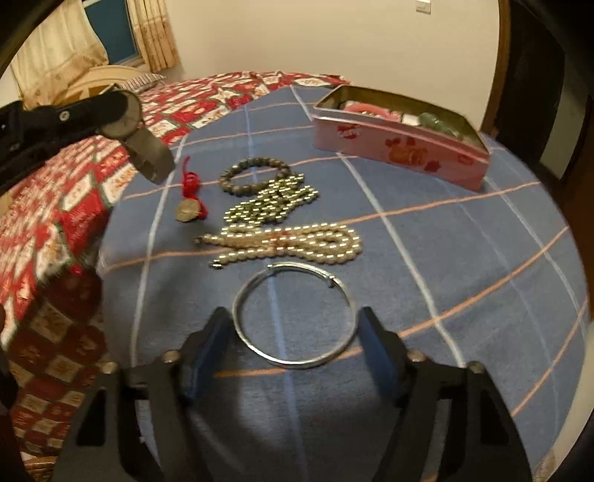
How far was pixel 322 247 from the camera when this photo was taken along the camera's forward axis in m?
0.143

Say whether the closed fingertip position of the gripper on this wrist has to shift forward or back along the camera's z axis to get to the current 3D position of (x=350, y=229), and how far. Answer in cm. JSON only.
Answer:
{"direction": "forward", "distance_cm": 2.4}

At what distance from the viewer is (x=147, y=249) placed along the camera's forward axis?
0.151 m

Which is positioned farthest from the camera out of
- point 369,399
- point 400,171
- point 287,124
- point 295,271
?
point 287,124

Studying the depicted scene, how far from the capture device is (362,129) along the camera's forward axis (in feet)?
0.624

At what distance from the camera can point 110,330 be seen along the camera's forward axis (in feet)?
0.363

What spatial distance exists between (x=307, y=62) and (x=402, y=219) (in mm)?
1674

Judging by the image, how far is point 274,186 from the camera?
0.177 m

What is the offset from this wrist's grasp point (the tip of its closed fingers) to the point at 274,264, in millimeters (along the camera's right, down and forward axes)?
(-11, -30, 12)

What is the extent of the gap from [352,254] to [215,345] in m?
0.096

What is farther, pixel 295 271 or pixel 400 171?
pixel 400 171

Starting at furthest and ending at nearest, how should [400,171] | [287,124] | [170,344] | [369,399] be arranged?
1. [287,124]
2. [400,171]
3. [170,344]
4. [369,399]

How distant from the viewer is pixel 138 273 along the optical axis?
0.138m

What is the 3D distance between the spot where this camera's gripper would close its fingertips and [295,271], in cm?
2.8

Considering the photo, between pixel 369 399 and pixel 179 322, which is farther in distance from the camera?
pixel 179 322

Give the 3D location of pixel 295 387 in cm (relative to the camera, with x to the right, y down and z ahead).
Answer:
(0.3, 6.5, 9.7)

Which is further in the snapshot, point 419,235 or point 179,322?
point 419,235

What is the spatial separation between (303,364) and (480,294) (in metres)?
0.127

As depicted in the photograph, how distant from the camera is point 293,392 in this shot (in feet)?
0.312

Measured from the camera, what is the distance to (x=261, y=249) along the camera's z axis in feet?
0.482

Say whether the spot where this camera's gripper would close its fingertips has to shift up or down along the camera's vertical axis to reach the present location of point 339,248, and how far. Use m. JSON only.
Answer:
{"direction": "up", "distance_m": 0.040}

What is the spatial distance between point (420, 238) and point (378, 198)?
49mm

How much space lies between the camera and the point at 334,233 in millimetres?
153

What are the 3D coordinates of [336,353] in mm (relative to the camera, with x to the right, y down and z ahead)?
(24, 51, 105)

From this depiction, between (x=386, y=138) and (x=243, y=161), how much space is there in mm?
144

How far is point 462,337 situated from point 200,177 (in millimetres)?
253

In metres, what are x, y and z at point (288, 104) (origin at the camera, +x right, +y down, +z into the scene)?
(-0.002, -0.239, 0.309)
